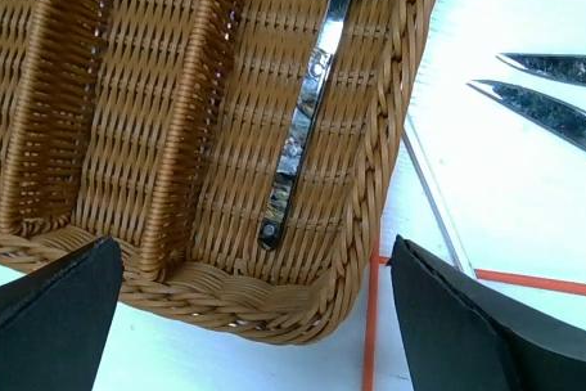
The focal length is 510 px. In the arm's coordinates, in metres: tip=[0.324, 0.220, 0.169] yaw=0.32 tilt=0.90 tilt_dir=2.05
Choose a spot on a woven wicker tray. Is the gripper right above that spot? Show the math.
Woven wicker tray: pixel (89, 44)
Spot straight below the gripper: (315, 222)
Offset right in the picture ~ -0.133 m
Offset up in the picture ~ 0.104 m
Picture right, in the arm's axes = (cos(yaw), sin(yaw)) = (cos(0.32), sin(0.32)) = (0.949, 0.315)
Picture up, in the arm's axes = (-sin(yaw), cos(yaw)) = (-0.315, 0.949)
Move = offset right * picture right + offset up * picture up = -0.133 * (0.949, 0.315) + 0.104 * (-0.315, 0.949) = (-0.159, 0.057) m
Goal = tip + move = (0.324, 0.220) + (-0.159, 0.057) = (0.165, 0.277) m
Length of the move = sqrt((-0.159)**2 + 0.057**2) = 0.169 m
Lined up (within 0.02 m)? 0.169 >= 0.02, so no
